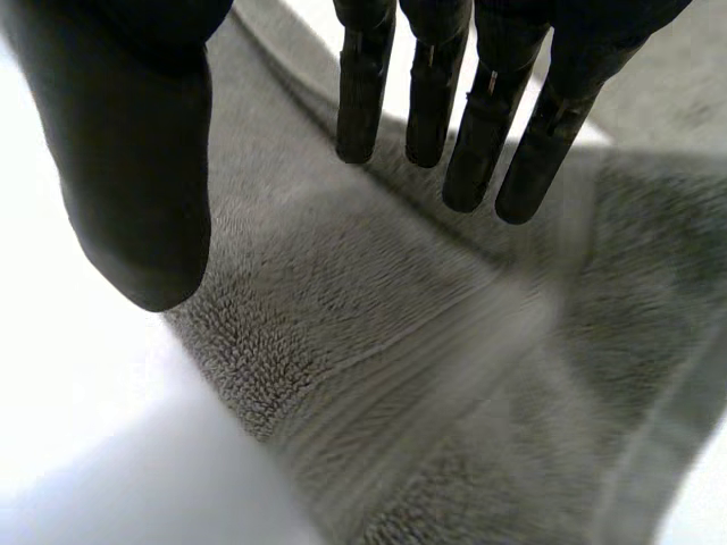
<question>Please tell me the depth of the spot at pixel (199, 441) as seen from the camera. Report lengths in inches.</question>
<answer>9.5</answer>
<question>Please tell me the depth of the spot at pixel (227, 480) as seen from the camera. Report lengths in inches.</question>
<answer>9.3</answer>
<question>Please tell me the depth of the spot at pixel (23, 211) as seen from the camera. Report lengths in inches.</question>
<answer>10.9</answer>
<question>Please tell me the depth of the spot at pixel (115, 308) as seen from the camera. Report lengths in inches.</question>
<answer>10.4</answer>
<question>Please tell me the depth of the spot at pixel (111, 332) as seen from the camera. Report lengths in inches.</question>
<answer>10.1</answer>
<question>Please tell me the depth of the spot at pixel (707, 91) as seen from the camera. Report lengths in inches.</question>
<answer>18.3</answer>
